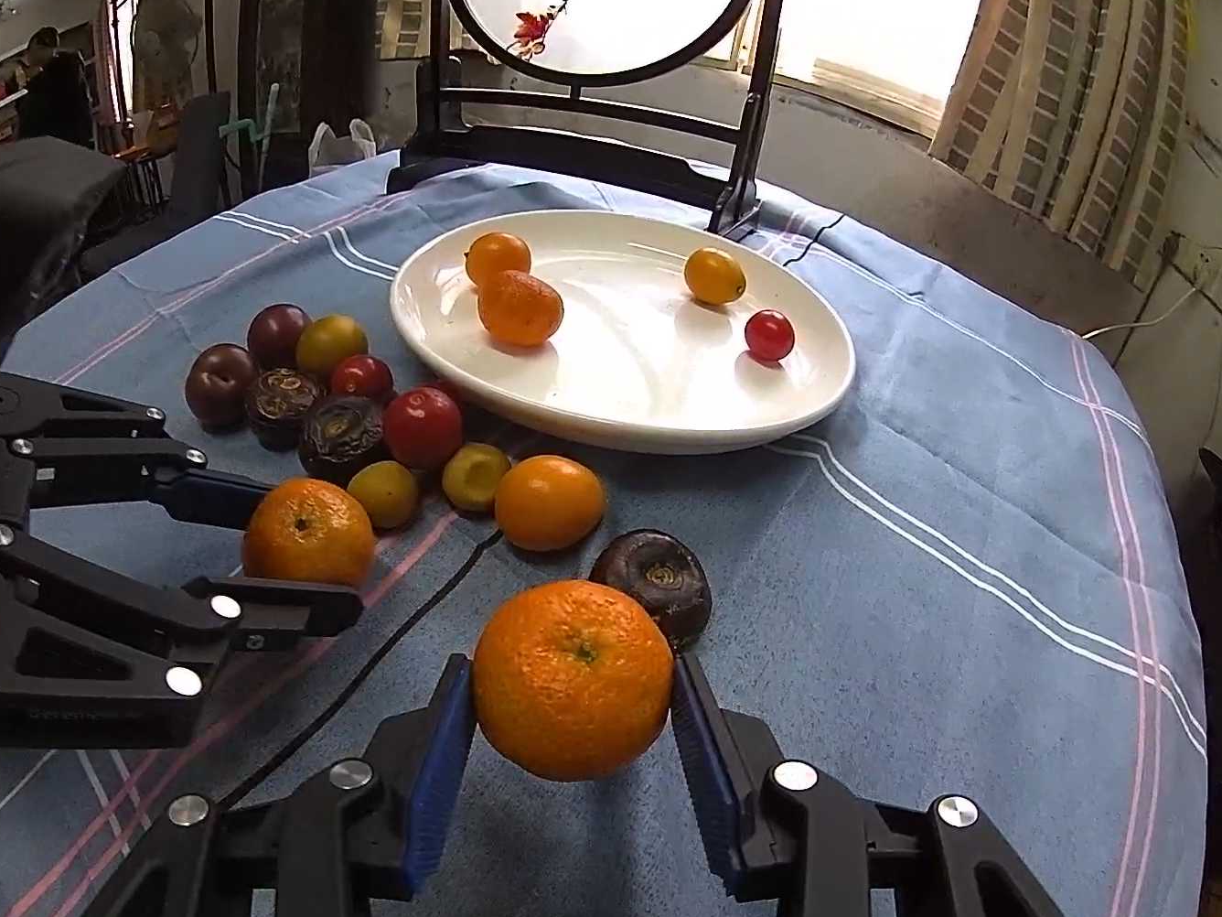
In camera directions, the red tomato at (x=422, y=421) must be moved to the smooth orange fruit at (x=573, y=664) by 5.6cm to the right, 6.6cm down and 9.4cm back.
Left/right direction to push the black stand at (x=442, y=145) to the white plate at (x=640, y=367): right.
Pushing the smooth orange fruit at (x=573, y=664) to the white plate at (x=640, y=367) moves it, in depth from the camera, farther
